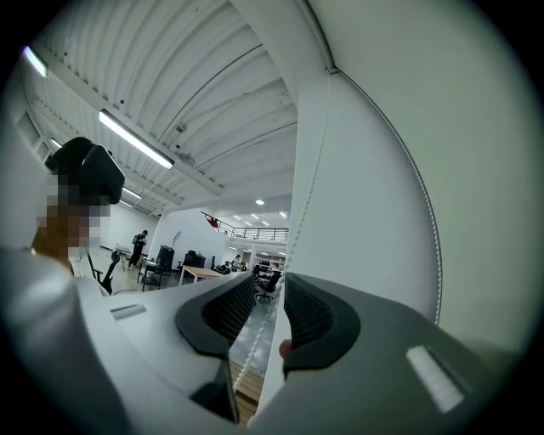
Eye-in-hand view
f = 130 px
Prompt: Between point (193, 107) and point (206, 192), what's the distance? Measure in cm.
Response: 174.4 cm

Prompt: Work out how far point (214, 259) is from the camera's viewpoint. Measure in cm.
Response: 442.0 cm

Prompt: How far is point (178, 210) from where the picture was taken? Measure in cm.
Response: 315.7 cm

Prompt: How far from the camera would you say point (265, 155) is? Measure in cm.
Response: 142.8 cm

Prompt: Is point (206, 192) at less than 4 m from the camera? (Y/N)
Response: Y

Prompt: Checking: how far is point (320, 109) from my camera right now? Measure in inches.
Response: 12.0 in

